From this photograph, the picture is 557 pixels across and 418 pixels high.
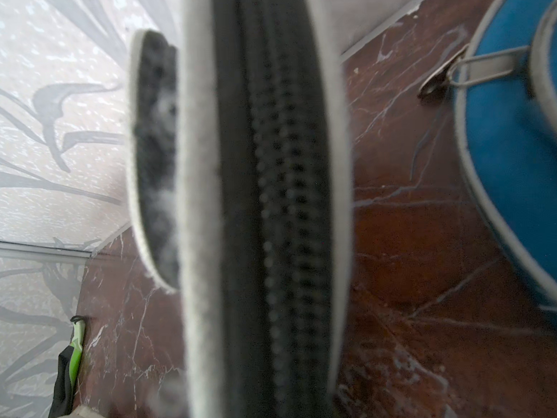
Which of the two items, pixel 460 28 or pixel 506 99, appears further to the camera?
pixel 460 28

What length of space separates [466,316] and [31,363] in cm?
88.6

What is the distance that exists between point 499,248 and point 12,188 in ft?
1.981

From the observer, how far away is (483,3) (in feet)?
0.481

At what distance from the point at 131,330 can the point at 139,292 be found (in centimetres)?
5.2

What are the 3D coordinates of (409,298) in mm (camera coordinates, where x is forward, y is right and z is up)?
(136, 69, -44)

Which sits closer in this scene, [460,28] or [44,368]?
[460,28]

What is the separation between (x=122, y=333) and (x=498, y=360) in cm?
44.0

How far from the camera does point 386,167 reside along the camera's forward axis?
6.30 inches

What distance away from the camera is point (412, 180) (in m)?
0.149

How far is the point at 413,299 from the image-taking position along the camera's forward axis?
135 millimetres

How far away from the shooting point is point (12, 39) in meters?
0.182

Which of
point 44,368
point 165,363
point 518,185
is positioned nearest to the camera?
point 518,185

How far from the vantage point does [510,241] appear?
3.98 inches

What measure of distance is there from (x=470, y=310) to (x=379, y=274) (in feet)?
0.135

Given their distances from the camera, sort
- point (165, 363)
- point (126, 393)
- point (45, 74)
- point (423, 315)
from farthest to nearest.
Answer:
point (126, 393) → point (165, 363) → point (45, 74) → point (423, 315)

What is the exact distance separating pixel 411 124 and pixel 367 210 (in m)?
0.055

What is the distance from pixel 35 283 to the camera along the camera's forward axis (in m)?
0.592

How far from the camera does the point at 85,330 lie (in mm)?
500

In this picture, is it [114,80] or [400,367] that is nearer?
[400,367]

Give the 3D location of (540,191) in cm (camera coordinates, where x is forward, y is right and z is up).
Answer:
(9.4, 9.1, 0.6)

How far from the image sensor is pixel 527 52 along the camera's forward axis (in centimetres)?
10.0

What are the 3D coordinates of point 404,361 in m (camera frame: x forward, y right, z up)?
(0.132, 0.064, -0.073)
